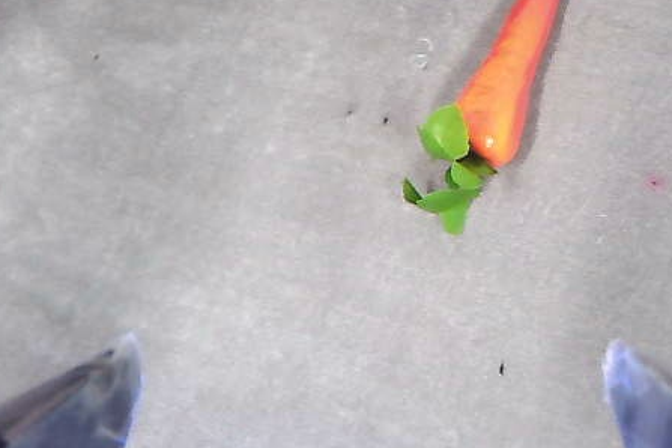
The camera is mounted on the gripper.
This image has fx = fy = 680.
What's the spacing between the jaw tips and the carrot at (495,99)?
about 265 mm
